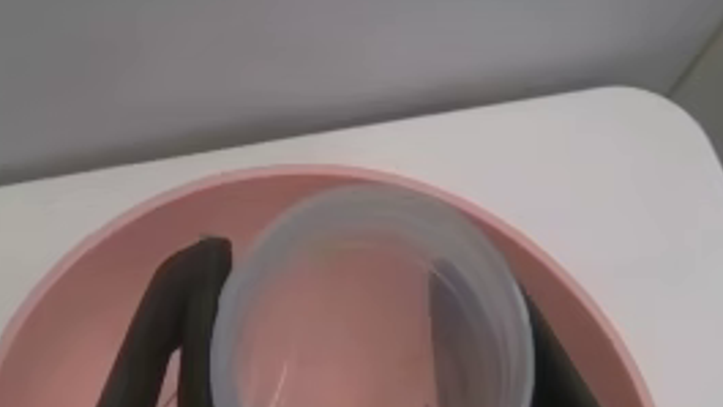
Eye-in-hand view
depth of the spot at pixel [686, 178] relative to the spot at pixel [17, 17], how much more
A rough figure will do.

10 centimetres more distance.

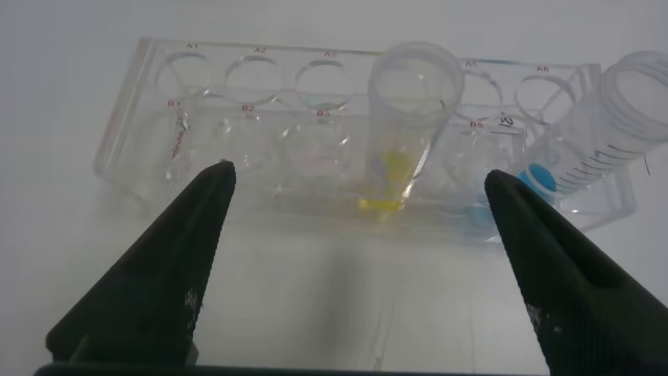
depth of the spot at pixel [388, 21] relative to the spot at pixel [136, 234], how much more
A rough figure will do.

7 centimetres more distance.

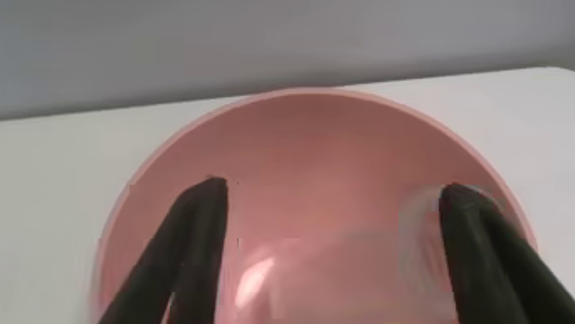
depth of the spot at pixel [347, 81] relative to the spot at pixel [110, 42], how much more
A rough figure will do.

5 centimetres more distance.

